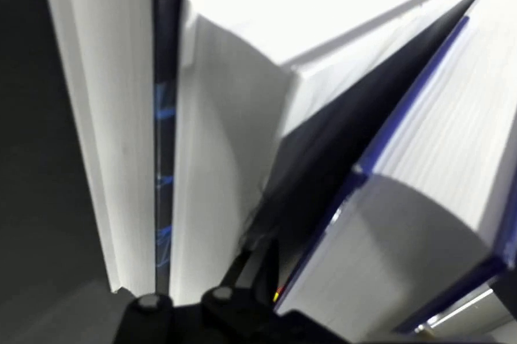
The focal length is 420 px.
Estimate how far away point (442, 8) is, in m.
0.157
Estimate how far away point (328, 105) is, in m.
0.114
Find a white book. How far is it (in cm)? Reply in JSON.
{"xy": [281, 47], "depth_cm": 9.6}
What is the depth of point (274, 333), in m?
0.089
